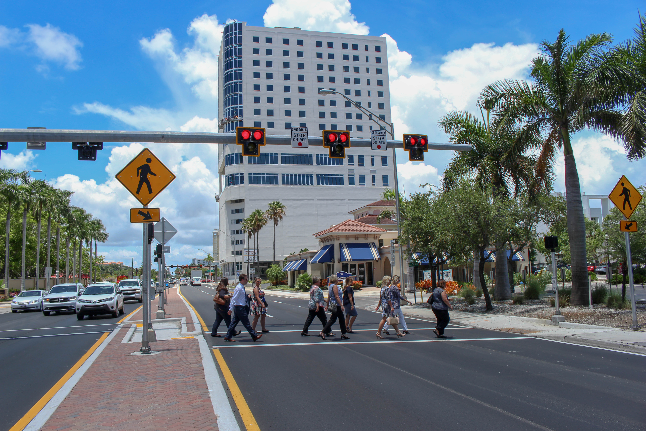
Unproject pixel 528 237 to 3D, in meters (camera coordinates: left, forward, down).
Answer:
(-8.49, 19.06, 0.90)

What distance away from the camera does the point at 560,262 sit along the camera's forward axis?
46250 mm

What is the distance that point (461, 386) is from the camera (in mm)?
7215

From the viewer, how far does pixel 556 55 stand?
1683cm

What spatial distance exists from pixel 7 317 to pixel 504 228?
24.3m

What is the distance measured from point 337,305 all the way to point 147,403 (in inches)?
274

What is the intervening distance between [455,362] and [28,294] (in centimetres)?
2816

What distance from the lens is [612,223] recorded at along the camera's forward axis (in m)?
20.4

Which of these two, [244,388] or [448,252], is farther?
[448,252]

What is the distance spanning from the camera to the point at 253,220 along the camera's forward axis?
227 feet

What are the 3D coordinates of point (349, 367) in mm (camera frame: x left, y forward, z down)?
(-488, 8602, 2843)

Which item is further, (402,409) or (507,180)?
(507,180)

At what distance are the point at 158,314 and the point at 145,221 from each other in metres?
9.14

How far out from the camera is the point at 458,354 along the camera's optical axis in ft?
32.9

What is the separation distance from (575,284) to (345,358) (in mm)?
11560

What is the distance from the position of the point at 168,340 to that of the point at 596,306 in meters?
14.8

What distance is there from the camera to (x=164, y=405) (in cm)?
584

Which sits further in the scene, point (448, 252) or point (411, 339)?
point (448, 252)

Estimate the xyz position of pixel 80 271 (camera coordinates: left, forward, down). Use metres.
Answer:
(40.63, 77.12, 9.30)

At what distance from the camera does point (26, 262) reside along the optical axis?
6662cm

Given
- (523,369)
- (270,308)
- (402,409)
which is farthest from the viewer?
(270,308)

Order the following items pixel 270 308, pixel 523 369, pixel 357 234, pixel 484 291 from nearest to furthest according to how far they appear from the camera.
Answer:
1. pixel 523 369
2. pixel 484 291
3. pixel 270 308
4. pixel 357 234

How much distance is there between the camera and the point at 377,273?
47.8 meters
